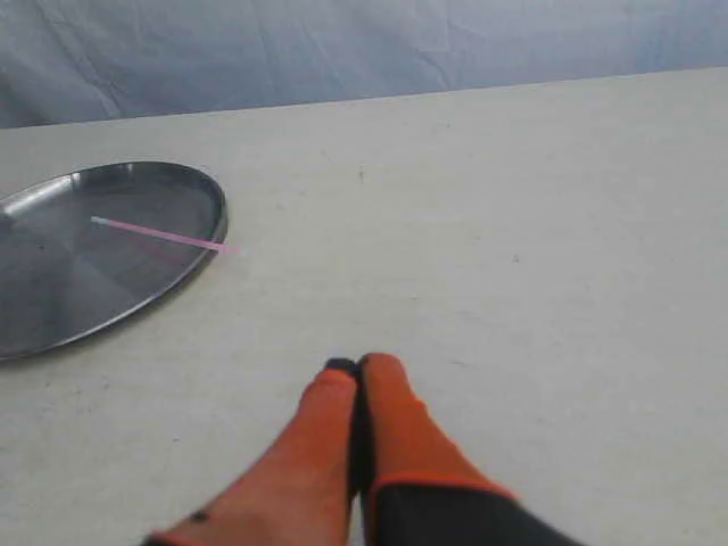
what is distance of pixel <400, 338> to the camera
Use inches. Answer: 13.7 inches
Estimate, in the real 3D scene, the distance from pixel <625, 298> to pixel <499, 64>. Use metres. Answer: 0.457 metres
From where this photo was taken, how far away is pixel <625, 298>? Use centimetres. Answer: 34.9 centimetres
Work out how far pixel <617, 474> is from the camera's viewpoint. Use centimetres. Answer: 26.3 centimetres
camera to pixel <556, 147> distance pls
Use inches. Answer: 19.9 inches
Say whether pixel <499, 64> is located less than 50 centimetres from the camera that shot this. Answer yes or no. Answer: No
